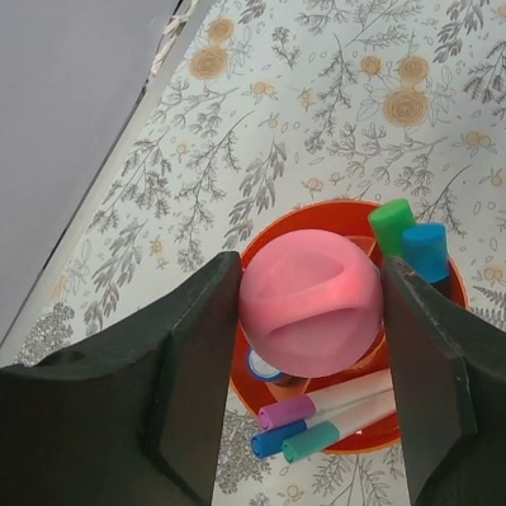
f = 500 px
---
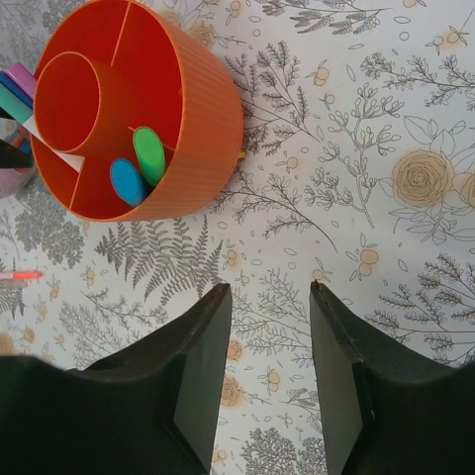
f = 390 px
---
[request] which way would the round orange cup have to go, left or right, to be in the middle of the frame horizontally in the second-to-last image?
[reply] left
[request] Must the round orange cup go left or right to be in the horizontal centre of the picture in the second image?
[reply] right
